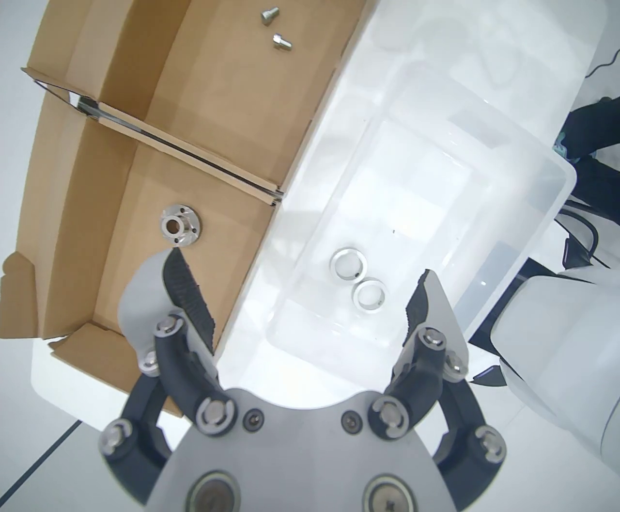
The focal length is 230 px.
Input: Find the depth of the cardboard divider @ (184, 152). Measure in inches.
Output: approx. 9.2 inches
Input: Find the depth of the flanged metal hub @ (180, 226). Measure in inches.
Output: approx. 11.5 inches
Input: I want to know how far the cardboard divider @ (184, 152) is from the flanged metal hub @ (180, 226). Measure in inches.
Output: approx. 3.7 inches
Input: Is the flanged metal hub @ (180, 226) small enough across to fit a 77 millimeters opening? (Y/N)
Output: Y
